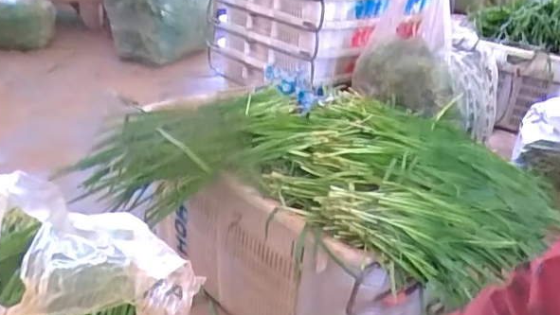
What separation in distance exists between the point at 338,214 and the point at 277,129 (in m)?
0.227

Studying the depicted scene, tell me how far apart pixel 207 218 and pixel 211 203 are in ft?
0.156

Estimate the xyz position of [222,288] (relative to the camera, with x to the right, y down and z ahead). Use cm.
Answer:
(-11.4, 25.8, 104.5)

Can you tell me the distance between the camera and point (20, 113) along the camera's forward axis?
1.758 meters

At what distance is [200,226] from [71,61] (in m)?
1.056

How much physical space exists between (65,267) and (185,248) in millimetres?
571

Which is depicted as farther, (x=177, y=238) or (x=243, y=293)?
(x=177, y=238)

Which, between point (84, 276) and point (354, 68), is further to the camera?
point (354, 68)

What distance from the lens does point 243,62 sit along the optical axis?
1.418 metres

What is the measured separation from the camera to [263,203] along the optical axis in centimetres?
83.8

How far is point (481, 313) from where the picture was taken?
12.14 inches

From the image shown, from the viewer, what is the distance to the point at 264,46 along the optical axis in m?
1.389

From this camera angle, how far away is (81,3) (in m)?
2.053

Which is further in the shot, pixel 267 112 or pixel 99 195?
pixel 267 112

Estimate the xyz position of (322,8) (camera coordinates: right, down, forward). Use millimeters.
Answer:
(97, -341, 1211)

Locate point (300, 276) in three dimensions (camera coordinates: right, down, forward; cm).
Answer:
(3.3, 18.8, 83.4)

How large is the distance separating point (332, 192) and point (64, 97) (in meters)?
1.279

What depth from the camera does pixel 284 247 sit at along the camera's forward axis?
0.850 metres

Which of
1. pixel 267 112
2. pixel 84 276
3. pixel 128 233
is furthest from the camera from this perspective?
pixel 267 112

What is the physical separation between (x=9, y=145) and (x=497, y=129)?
173.9 cm

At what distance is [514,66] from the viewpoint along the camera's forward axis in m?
1.926

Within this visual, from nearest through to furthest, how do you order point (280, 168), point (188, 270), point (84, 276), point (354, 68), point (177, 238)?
point (84, 276) < point (188, 270) < point (280, 168) < point (177, 238) < point (354, 68)

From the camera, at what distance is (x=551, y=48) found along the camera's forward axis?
193.7 centimetres
